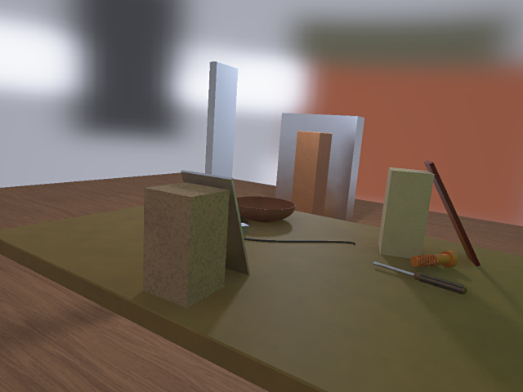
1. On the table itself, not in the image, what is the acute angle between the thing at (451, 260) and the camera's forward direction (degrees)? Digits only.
70
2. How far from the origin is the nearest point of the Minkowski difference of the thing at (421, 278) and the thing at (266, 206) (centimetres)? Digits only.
28
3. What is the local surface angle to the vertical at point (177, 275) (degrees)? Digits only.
0
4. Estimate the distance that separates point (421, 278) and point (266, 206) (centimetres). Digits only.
50
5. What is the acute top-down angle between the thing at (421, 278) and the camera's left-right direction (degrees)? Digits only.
41
